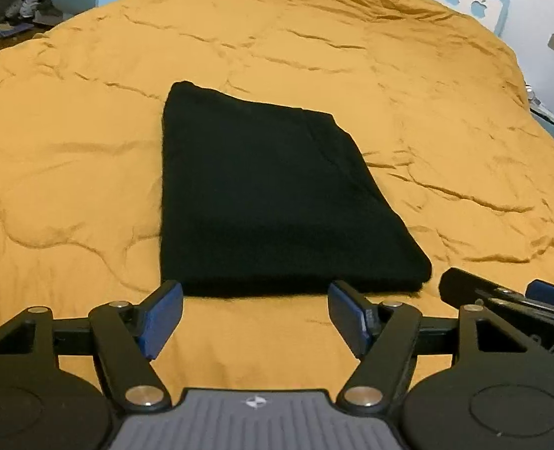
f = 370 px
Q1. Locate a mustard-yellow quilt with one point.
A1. (28, 144)

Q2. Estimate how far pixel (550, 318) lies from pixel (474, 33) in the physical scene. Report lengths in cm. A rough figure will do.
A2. Roughly 199 cm.

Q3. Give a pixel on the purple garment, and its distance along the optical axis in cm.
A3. Can't see any purple garment.

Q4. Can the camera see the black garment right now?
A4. Yes.

